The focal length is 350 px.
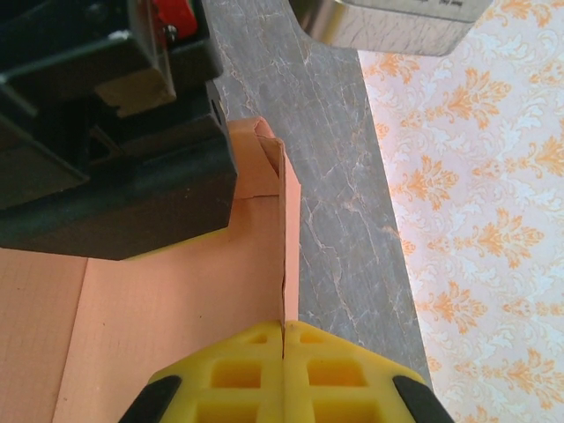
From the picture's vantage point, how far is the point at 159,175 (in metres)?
0.08

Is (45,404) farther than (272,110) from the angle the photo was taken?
No

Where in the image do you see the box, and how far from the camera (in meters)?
(176, 308), 0.127 meters

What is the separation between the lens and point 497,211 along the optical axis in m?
0.34

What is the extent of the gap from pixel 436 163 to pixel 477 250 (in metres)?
0.10

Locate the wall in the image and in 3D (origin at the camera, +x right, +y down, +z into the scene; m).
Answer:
[476, 176], at (0.194, -0.033, 0.348)

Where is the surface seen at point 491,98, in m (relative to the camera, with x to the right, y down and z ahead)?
(0.199, -0.107, 0.329)

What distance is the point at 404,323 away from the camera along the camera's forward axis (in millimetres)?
362

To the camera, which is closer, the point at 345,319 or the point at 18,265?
the point at 18,265

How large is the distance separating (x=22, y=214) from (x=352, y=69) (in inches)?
13.93

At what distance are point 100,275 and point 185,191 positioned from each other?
84 mm

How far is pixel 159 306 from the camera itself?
12.9 centimetres

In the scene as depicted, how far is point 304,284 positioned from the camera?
0.26m

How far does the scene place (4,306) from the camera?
122 mm

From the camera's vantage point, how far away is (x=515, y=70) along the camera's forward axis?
0.31 m

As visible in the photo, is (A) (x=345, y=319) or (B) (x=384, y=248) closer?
(A) (x=345, y=319)

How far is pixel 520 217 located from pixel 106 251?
0.36m

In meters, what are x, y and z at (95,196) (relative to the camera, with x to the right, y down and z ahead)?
(-0.042, -0.003, 0.076)

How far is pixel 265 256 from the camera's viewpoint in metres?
0.12
